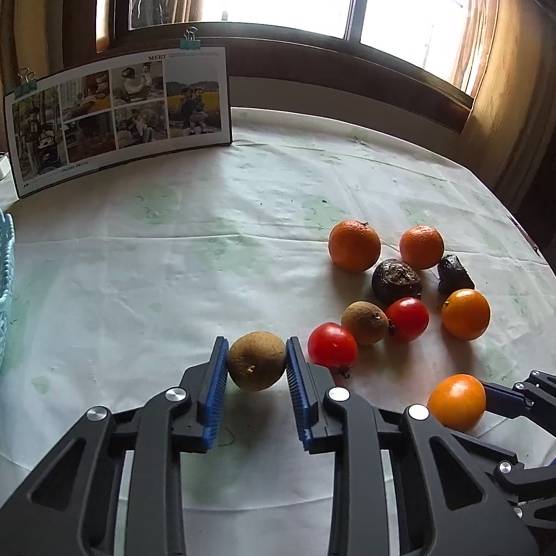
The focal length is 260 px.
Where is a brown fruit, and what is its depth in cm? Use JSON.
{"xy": [256, 359], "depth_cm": 10.6}
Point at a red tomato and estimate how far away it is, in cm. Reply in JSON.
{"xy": [409, 316], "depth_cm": 13.6}
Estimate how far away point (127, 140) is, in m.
0.255
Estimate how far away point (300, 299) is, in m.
0.165
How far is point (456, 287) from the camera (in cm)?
16.0
